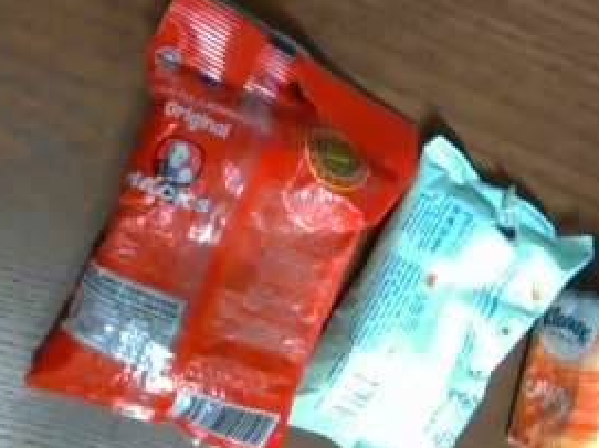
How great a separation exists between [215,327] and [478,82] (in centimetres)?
14.9

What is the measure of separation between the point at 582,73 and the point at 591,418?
0.141m

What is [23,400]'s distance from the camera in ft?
0.931

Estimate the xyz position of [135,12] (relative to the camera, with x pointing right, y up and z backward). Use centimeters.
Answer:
(-6.3, 8.2, -27.8)

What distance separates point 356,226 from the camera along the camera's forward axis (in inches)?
10.95

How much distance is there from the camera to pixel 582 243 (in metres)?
0.319

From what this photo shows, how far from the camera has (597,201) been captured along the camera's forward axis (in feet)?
1.117

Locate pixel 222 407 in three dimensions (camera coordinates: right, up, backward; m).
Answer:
(-0.030, -0.071, -0.274)

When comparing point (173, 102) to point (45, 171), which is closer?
point (173, 102)

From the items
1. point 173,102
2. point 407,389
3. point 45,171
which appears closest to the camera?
point 173,102

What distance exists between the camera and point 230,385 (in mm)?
273

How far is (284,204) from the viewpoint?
0.268 m

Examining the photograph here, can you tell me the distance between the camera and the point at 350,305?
297mm

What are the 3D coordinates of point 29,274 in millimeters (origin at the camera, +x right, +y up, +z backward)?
(-110, -20, -278)

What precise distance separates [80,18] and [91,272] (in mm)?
98

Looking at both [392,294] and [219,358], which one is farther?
[392,294]

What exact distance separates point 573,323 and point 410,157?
95 mm

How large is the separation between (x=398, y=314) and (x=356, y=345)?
20 millimetres

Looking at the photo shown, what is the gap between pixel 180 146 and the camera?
25.5 cm

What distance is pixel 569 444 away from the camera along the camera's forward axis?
0.993 ft

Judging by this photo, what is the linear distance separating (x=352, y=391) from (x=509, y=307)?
0.071m

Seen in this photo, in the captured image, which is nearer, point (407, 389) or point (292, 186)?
point (292, 186)

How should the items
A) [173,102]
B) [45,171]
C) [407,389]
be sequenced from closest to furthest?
[173,102]
[45,171]
[407,389]
